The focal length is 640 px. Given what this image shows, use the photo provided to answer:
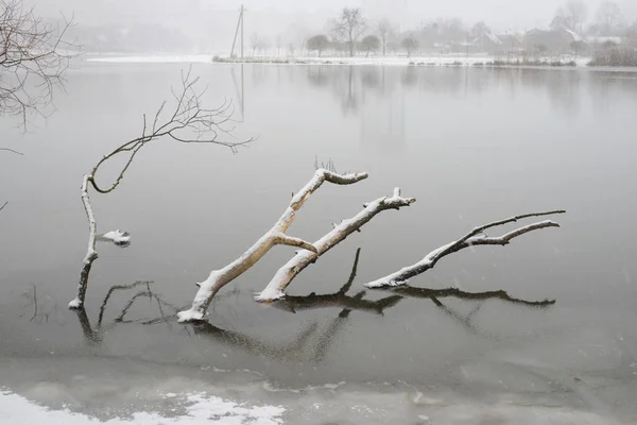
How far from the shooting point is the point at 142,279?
10000 millimetres

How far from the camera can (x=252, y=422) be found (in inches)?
253

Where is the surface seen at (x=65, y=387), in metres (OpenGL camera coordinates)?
(-2.78, -1.92, -7.05)

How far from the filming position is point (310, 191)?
998 centimetres

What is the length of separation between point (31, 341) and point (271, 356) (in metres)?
3.07

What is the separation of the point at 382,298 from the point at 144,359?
3558 mm

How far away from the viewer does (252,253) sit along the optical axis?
9.00 m

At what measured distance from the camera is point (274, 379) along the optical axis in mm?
7375

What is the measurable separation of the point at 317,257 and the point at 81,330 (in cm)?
362

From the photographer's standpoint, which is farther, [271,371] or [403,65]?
[403,65]

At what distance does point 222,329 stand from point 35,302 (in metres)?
2.90

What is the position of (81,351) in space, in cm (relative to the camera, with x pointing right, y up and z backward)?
(-294, -172, -796)

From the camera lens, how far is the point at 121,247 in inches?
452

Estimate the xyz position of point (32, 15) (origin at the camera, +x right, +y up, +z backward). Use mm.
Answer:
(-3816, 2627, -8578)

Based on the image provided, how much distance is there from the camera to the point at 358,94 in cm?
3931

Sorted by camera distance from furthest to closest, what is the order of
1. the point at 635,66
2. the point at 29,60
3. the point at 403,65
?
the point at 403,65
the point at 635,66
the point at 29,60

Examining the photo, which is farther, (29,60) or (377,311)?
(377,311)

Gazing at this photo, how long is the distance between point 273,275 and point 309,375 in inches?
120

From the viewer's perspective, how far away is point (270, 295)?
9344mm

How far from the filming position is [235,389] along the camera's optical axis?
280 inches

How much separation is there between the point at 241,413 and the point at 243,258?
280cm

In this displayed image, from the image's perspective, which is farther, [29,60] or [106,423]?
[29,60]

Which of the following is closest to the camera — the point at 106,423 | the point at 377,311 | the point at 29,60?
the point at 106,423
